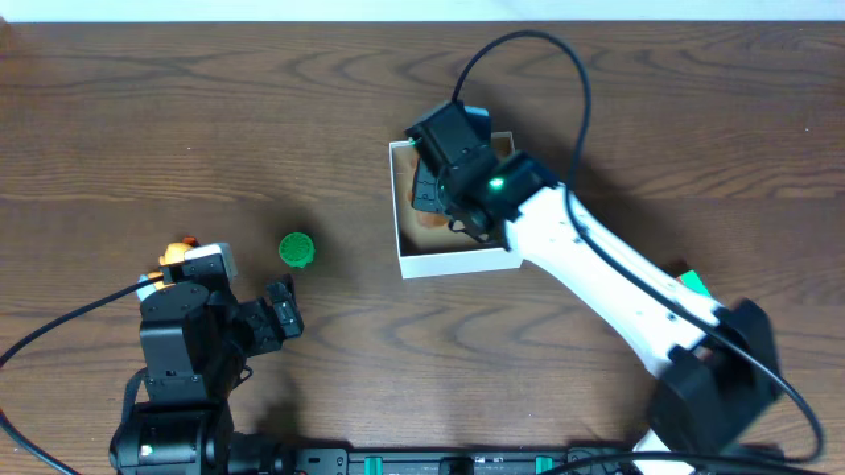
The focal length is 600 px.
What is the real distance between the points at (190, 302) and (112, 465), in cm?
14.0
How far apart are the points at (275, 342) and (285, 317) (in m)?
0.028
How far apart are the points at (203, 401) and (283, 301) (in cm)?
15.2
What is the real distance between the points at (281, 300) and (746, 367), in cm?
44.1
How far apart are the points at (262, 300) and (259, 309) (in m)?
0.010
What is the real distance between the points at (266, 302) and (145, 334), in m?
0.152
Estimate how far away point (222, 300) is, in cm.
63.8
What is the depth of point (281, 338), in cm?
64.4
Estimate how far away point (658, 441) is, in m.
0.587
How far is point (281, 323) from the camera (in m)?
0.650
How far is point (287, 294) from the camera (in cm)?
64.1
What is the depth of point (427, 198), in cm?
71.6
